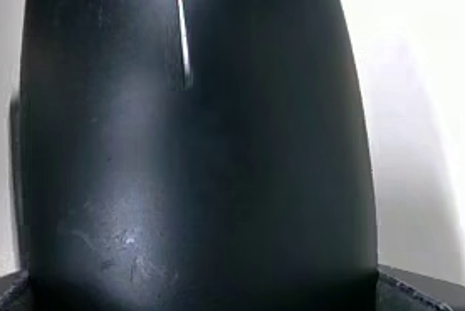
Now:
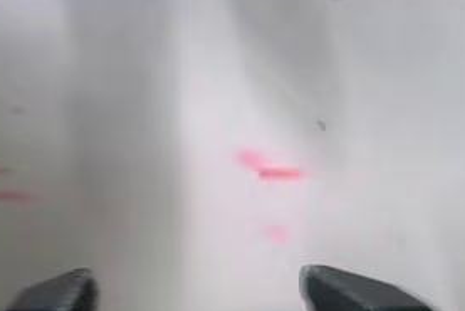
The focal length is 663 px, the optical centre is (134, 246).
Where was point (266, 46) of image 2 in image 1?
out of view
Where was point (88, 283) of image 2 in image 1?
on the gripper
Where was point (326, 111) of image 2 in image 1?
out of view
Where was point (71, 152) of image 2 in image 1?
out of view
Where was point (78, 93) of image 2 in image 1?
out of view
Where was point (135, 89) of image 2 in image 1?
out of view
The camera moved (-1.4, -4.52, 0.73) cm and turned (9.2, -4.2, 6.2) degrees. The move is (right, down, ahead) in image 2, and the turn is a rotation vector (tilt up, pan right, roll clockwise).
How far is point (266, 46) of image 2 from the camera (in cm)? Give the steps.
Same point in image 1: out of view, so can't triangulate
Estimated depth: about 25.8 cm
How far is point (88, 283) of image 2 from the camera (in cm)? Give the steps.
Same point in image 1: it moves with the camera, so can't triangulate
Estimated depth: about 8.9 cm
